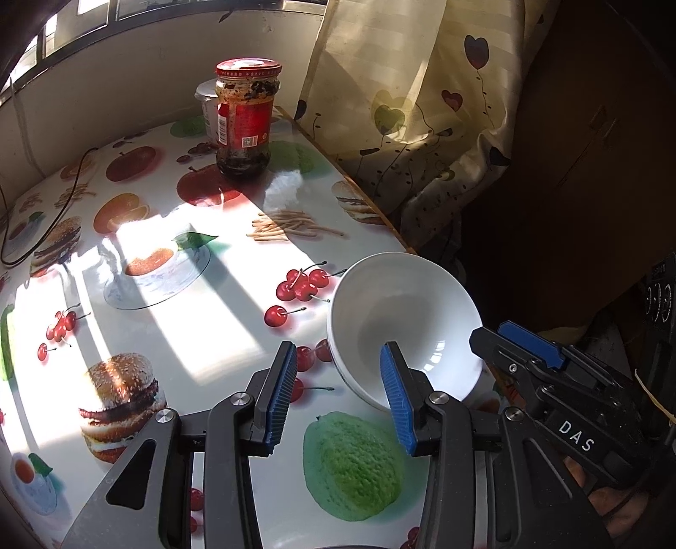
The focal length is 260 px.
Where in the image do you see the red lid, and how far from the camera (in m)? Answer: (249, 68), 0.163 m
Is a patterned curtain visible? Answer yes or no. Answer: yes
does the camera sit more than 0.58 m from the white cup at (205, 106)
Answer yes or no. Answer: no
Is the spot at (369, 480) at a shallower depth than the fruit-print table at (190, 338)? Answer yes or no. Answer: yes
